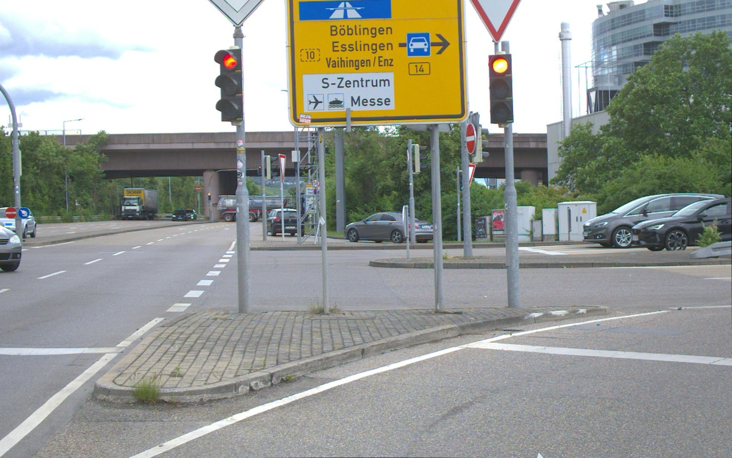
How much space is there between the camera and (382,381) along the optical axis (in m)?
11.0

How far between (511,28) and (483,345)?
5.39 meters

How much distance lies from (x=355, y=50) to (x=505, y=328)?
158 inches

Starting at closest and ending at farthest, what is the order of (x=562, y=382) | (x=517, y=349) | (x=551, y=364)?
1. (x=562, y=382)
2. (x=551, y=364)
3. (x=517, y=349)

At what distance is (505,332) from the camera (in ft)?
48.3

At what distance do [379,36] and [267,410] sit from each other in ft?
25.4

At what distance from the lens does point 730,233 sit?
30.2 meters

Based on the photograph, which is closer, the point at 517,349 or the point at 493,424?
the point at 493,424

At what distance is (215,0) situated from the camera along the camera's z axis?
16.4m

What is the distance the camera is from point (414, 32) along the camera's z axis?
1637cm

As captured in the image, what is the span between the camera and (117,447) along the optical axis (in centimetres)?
822

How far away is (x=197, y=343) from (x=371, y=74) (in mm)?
5002

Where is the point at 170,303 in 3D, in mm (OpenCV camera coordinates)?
(-2924, 1197, 19829)

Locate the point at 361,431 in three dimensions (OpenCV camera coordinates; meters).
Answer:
(-0.01, 1.40, 8.90)

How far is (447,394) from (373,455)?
2403 millimetres

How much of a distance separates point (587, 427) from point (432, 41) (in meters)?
8.32

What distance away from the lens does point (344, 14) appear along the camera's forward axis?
643 inches

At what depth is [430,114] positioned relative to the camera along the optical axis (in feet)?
53.7

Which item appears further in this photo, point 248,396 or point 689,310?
point 689,310

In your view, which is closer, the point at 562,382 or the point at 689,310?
the point at 562,382

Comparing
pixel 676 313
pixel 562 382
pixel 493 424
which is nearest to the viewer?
pixel 493 424

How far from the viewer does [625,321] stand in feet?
53.9

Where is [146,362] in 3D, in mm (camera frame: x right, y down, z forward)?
(-1883, 1187, 11324)
